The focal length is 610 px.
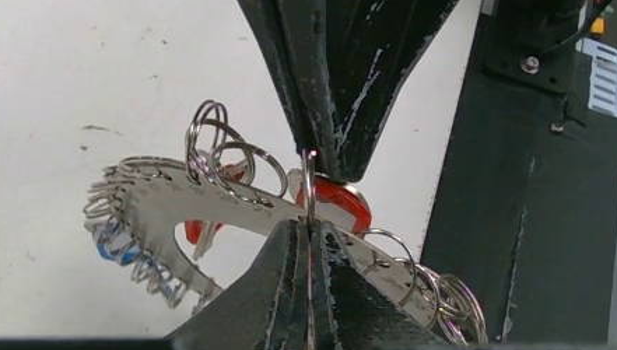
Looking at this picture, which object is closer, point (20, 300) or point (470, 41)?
point (20, 300)

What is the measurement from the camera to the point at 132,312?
360 mm

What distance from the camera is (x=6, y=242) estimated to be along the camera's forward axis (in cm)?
37.0

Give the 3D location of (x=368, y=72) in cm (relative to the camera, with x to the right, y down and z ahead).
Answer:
(1.5, -2.5, 14.9)

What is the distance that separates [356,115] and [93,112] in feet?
1.009

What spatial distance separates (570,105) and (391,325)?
42.8cm

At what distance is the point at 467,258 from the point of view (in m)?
0.398

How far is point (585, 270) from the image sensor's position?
1.322ft

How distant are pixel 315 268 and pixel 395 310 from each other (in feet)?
0.077

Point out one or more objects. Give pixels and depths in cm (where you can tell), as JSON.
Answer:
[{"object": "large dark grey metal keyring", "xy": [171, 199]}, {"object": "blue tag", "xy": [114, 241]}, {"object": "red oval plastic tag", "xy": [343, 205], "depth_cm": 16.8}]

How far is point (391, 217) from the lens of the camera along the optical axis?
0.405m

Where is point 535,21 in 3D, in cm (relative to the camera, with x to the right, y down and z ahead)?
(18.2, -12.3, 48.1)

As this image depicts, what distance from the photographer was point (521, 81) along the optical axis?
1.519 feet

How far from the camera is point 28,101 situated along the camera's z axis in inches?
16.21

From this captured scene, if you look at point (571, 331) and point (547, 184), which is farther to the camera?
point (547, 184)

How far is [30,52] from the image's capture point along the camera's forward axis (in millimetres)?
429

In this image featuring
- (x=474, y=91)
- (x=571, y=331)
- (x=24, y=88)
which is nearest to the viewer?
(x=571, y=331)

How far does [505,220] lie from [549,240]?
0.032 m
